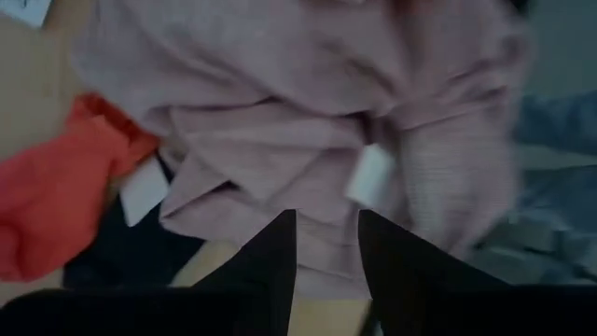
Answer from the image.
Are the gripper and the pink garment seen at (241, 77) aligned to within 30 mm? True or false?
false
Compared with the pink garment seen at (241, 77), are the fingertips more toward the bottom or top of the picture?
The fingertips are closer to the bottom edge than the pink garment seen at (241, 77).
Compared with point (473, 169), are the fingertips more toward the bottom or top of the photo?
The fingertips are closer to the bottom edge than point (473, 169).
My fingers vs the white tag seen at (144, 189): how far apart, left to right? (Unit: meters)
Just about 0.112 m left.
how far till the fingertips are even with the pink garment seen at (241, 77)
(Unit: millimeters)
84 mm from the fingertips.
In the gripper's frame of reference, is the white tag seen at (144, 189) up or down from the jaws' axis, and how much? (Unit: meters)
Shift 0.022 m down.
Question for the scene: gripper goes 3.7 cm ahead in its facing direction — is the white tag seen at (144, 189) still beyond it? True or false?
true
